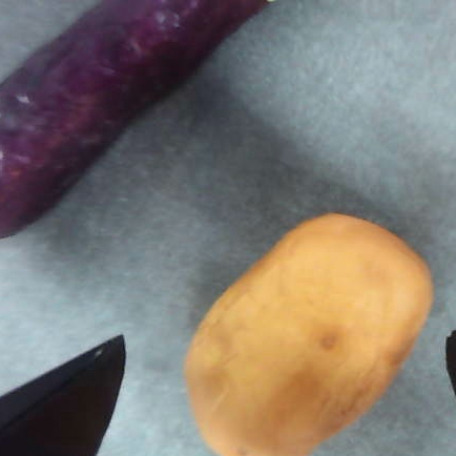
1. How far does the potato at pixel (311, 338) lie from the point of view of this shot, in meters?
about 0.13 meters
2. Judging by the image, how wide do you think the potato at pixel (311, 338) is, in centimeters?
about 5 centimeters
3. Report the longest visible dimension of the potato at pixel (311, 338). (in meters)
about 0.09 meters
